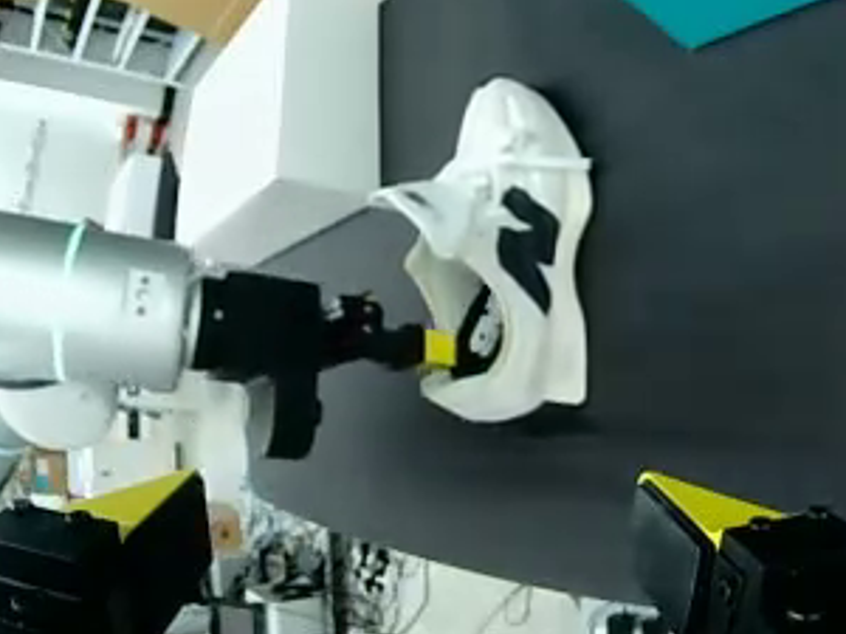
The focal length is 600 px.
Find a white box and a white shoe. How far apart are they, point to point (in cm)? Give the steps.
White box: at (286, 122), depth ≈ 63.7 cm
White shoe: at (506, 212), depth ≈ 44.5 cm
Difference across the image ≈ 24.7 cm
Depth difference = 63.7 - 44.5 = 19.2 cm
Total distance = sqrt(difference across the image^2 + depth difference^2) = sqrt(24.7^2 + 19.2^2) = 31.3 cm
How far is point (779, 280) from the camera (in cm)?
33.9
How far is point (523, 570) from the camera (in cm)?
47.1
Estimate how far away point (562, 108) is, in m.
0.50
